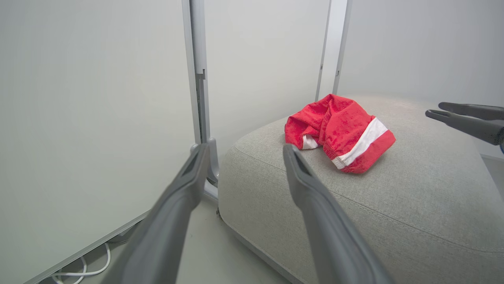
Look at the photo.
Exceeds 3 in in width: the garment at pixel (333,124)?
yes
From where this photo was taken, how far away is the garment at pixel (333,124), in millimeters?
369 mm
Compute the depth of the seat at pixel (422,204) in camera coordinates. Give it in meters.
0.277 m
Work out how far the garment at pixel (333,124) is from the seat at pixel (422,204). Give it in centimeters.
18.3 cm
